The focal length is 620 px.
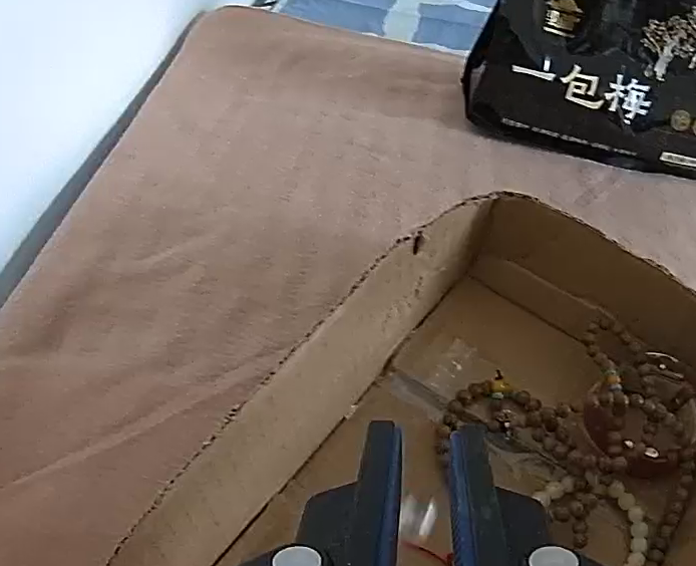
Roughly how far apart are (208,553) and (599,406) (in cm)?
17.1

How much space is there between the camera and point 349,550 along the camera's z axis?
8.3 cm

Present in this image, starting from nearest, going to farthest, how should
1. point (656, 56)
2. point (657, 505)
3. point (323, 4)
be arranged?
point (657, 505) → point (656, 56) → point (323, 4)

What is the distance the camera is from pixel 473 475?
98 mm

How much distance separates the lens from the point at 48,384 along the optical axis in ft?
0.85

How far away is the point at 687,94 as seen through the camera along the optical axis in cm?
39.8

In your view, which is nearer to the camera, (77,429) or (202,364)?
(77,429)

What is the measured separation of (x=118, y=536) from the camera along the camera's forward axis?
217 mm

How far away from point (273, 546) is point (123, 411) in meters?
0.09

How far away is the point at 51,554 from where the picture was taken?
20.7cm

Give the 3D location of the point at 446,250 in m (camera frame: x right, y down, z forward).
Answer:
(0.046, -0.016, 0.289)

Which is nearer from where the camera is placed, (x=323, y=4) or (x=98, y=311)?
(x=98, y=311)

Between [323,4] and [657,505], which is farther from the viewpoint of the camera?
[323,4]

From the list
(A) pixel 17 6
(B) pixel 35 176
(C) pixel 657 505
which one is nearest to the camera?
(C) pixel 657 505

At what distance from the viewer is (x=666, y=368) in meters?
0.27

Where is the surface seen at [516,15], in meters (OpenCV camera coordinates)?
(0.110, -0.181, 0.378)

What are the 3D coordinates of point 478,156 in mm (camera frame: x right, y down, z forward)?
(90, -89, 420)

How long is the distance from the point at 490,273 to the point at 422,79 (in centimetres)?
22.2

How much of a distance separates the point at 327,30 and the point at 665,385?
402 mm

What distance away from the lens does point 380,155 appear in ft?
1.33

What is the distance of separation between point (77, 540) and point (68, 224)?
0.18 m

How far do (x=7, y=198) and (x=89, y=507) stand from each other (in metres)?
0.18

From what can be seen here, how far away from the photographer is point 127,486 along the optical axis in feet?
0.76
